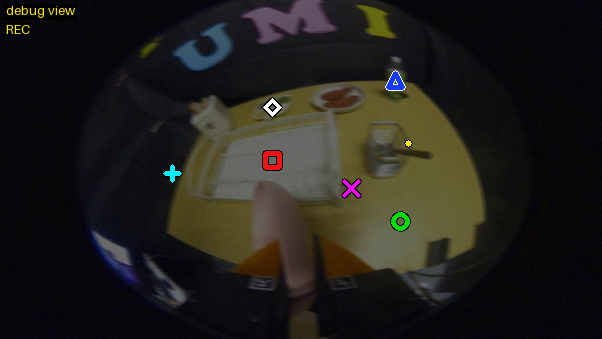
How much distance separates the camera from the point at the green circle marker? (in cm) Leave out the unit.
26.1

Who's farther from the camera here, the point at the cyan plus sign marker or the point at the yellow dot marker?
point at the cyan plus sign marker

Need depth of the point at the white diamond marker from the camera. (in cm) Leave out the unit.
54.3

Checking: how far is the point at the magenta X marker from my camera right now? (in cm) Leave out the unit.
32.9

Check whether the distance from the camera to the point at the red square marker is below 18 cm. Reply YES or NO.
NO

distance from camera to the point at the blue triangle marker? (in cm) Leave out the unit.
33.1

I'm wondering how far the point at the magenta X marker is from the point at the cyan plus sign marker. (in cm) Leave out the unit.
108.6

